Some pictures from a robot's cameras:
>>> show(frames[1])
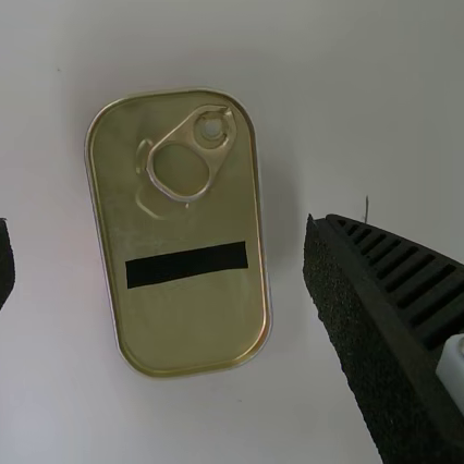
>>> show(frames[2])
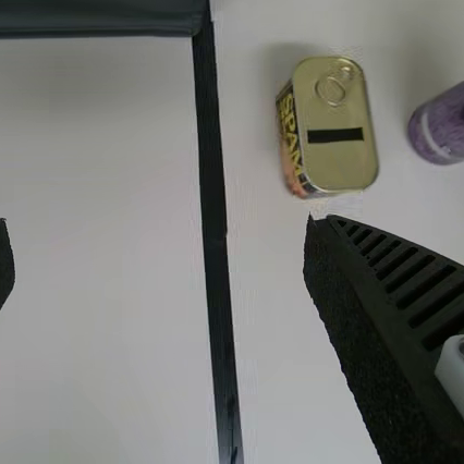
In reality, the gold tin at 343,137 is 65mm wide.
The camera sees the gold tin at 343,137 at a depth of 308mm.
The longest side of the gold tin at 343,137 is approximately 101mm.
